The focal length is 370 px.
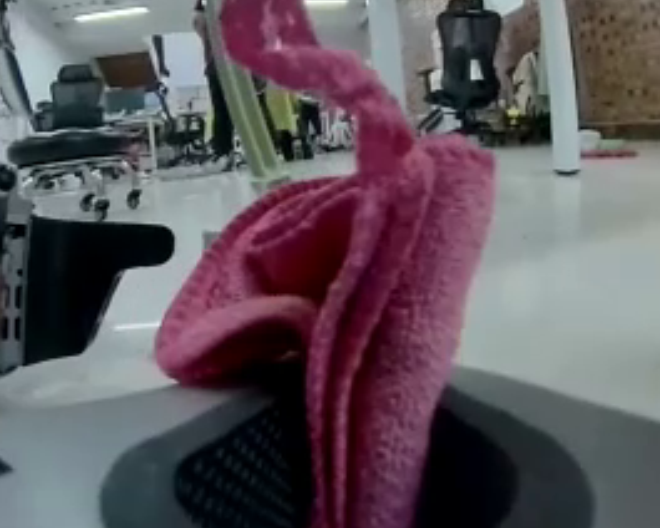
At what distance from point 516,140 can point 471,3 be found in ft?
3.644

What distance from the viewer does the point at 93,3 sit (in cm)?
457.3

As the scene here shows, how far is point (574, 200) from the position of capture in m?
0.593

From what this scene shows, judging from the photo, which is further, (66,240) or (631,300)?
(631,300)

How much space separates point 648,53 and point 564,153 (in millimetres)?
1888

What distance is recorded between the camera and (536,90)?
2101 mm

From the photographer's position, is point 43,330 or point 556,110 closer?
point 43,330

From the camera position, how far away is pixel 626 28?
5.630 ft

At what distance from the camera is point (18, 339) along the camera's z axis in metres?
0.193

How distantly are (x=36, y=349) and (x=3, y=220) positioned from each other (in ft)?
0.257

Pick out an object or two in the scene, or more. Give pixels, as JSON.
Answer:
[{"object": "folded plume", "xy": [347, 282]}]

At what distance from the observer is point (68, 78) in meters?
2.887

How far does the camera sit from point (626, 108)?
194.2cm

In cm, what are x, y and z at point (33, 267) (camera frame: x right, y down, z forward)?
(-17.4, 1.1, 19.4)

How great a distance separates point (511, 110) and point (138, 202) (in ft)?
7.937

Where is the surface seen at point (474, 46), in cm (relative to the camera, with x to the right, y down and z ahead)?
(103.8, -151.2, 223.1)

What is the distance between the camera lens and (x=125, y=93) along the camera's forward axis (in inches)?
194.63

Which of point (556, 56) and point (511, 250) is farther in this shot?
point (556, 56)
